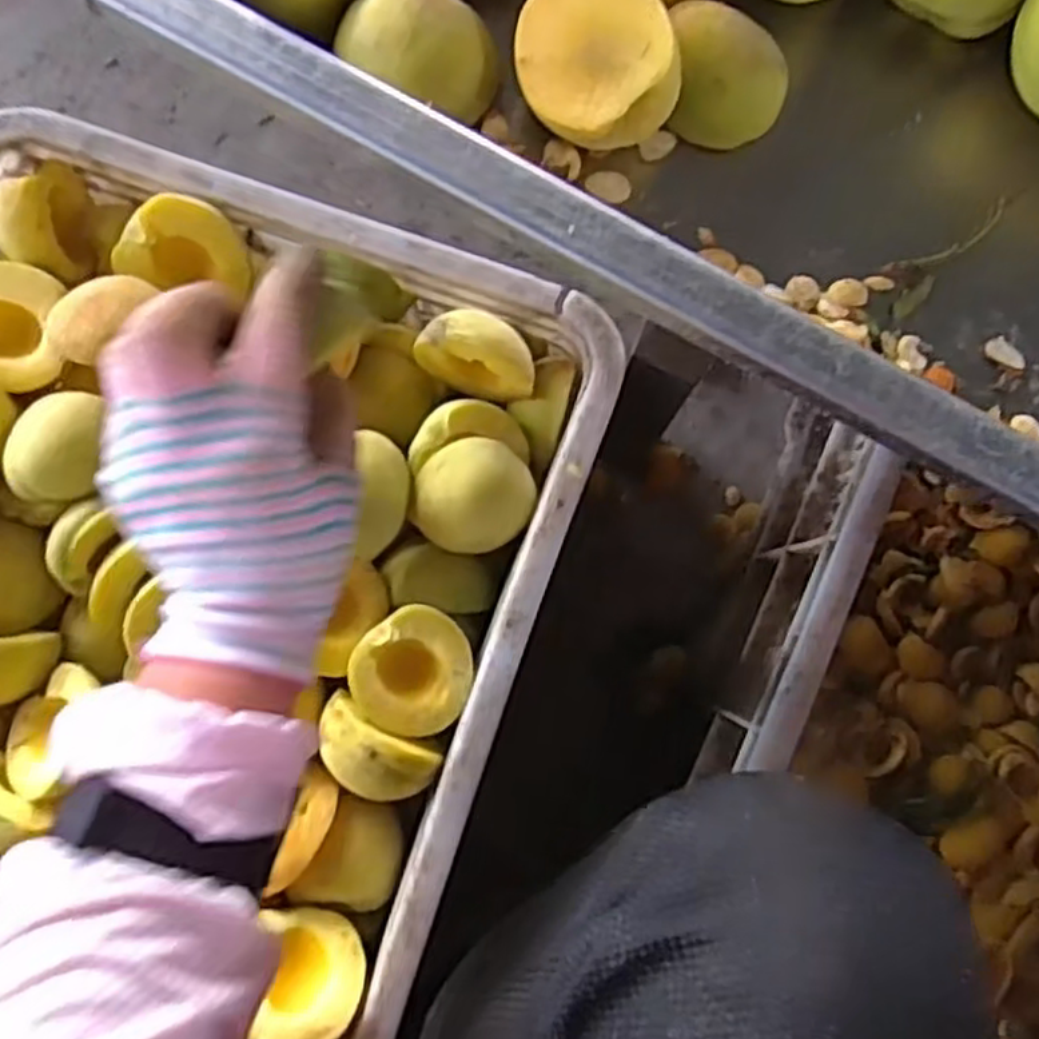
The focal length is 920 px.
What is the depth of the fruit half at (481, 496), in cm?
46.6
